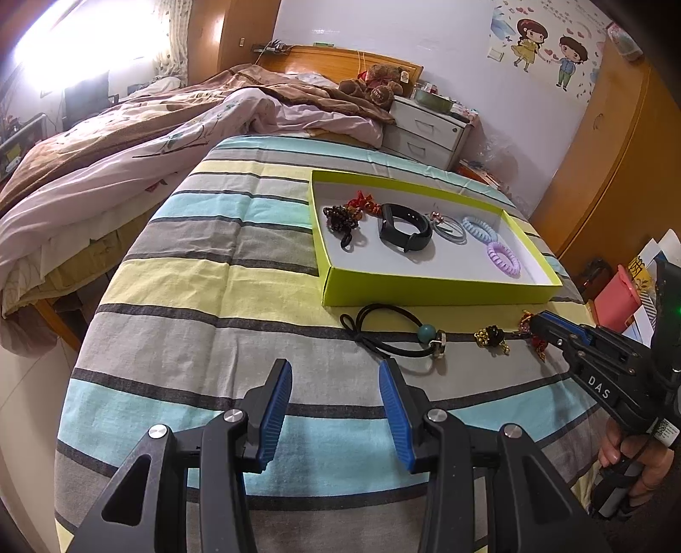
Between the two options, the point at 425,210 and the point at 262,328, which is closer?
the point at 262,328

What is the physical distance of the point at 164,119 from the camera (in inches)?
21.21

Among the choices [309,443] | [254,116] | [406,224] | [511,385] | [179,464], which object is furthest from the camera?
[254,116]

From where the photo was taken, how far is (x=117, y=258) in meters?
0.456

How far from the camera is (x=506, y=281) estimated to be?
0.247 meters

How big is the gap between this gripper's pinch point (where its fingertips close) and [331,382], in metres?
0.019

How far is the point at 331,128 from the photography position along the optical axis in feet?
2.925

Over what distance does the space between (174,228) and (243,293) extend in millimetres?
100

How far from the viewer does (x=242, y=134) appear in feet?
2.082

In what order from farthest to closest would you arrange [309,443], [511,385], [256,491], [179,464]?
1. [511,385]
2. [309,443]
3. [256,491]
4. [179,464]

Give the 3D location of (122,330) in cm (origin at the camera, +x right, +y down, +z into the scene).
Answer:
(-13.6, 2.1, 12.4)

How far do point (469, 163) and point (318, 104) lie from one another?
995 mm

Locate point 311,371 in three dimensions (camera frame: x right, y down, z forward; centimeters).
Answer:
(-1.5, 4.2, 14.5)

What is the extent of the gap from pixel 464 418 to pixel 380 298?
0.100 m

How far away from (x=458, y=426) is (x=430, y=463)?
1.5 cm

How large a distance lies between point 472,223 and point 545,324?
0.625ft

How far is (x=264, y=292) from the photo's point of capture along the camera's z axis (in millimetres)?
171

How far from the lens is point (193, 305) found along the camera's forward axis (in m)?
0.149

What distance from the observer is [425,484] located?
0.362 feet

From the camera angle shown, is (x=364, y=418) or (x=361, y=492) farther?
(x=364, y=418)

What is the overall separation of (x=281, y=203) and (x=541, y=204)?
5.653 feet

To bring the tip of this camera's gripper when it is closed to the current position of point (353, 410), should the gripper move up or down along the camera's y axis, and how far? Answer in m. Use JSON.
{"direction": "down", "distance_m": 0.027}

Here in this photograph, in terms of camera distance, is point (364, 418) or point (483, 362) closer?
point (364, 418)

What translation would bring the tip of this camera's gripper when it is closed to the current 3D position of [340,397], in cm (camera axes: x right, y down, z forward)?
(0.2, 2.1, 0.8)

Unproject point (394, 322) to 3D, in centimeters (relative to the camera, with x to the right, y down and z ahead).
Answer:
(4.0, 1.7, 18.1)

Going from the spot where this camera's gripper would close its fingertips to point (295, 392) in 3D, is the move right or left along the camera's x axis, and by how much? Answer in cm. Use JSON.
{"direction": "left", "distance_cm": 2.3}

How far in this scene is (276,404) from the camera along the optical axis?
0.087 metres
